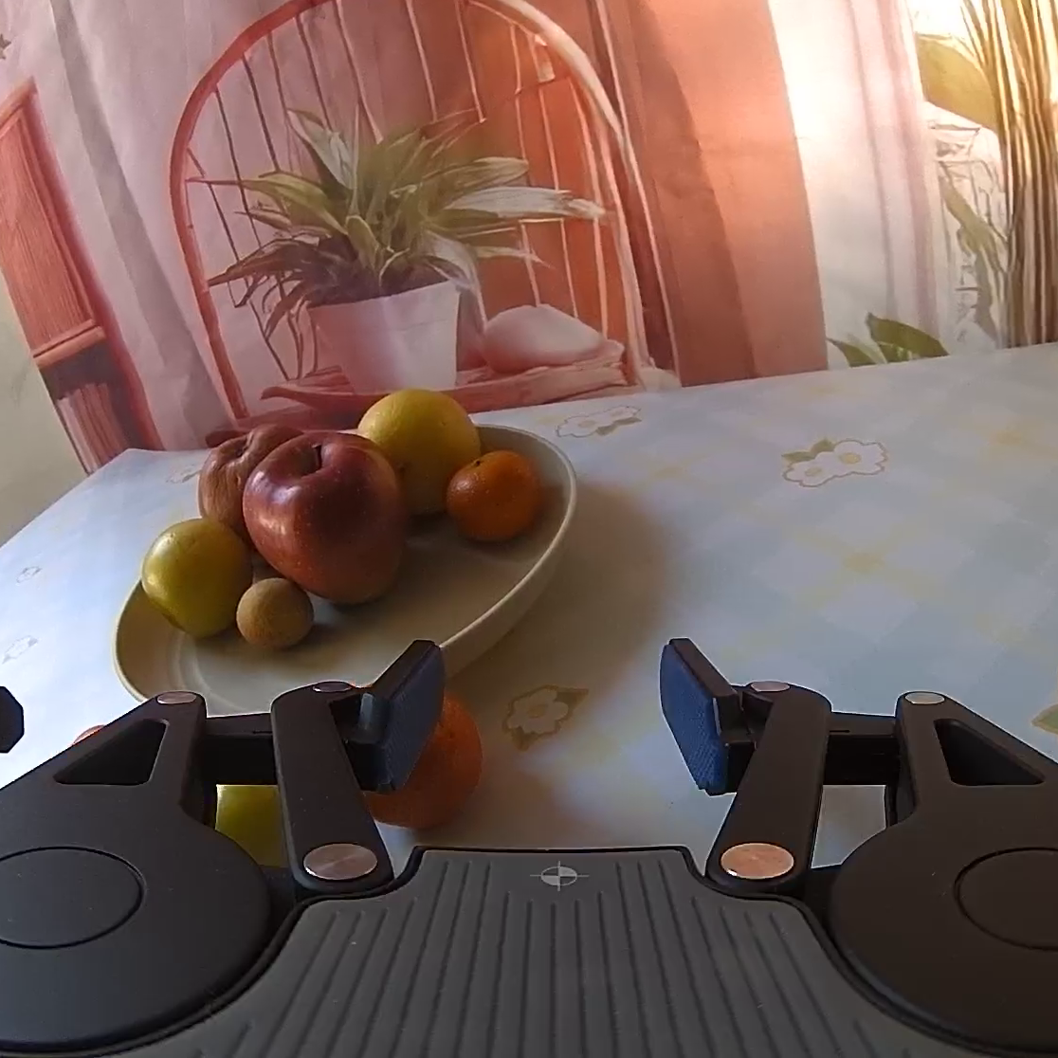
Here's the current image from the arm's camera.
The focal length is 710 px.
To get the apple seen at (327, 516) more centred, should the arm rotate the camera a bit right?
no
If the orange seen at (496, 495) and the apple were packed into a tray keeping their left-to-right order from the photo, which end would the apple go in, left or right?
left
